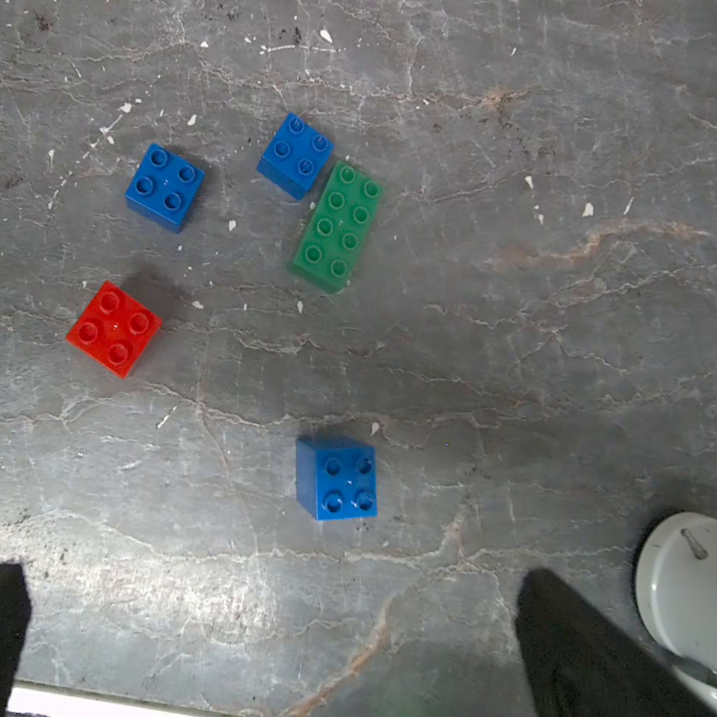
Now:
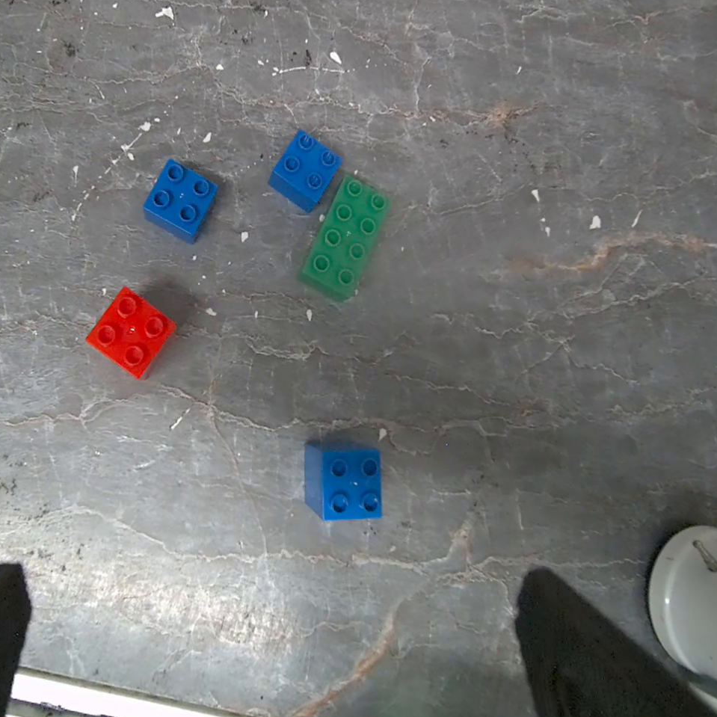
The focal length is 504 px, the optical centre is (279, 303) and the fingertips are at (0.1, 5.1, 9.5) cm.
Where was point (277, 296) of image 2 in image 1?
[267, 287]
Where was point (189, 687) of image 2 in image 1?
[180, 690]
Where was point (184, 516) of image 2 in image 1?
[172, 517]
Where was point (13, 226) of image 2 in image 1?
out of view
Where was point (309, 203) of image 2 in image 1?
[300, 190]
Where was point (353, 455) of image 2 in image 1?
[347, 453]
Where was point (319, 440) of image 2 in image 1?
[311, 436]
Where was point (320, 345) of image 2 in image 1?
[311, 337]
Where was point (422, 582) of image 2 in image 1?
[414, 577]
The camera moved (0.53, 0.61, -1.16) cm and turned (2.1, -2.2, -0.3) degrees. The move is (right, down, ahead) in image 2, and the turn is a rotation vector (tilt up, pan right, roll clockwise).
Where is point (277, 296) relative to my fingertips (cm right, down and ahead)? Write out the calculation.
In image 1: (267, 287)
Lens distortion: small
Without the rotation = (267, 287) rotated by (-2.1, 2.2, 0.3) degrees = (286, 305)
Disparity in x = 286 - 277 = 9 px, too small to triangulate
Estimated depth: about 30.4 cm
Right of the camera = (x - centre x) * depth / focal length = (277 - 279) * 30.4 / 504 = -0.1 cm
Down from the camera = (y - centre y) * depth / focal length = (296 - 303) * 30.4 / 504 = -0.4 cm
From the fingertips = (right, down, depth) - fingertips = (-0.1, -0.4, 30.4) - (0.1, 5.1, 9.5) = (-0.2, -5.5, 20.9) cm
Between the fingers? no
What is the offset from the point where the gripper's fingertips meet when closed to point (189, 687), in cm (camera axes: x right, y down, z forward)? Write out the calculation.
In image 1: (180, 690)
Lens distortion: small
Without the rotation = (180, 690) rotated by (-2.1, 2.2, 0.3) degrees = (195, 717)
Disparity in y = 717 - 687 = 30 px
Pixels from centre = 717 - 303 = 414 px
Depth = (focal length * move down - pixels from centre * move ahead) / disparity = (504 * 0.61 - 414 * (-1.16)) / 30 = (307.44 - (-480.24)) / 30 = 787.68 / 30 = 26.3 cm
Right of the camera: about -4.6 cm
Down from the camera: about 18.7 cm
From the fingertips = (right, down, depth) - fingertips = (-4.6, 18.7, 26.3) - (0.1, 5.1, 9.5) = (-4.7, 13.6, 16.8) cm
Between the fingers? no
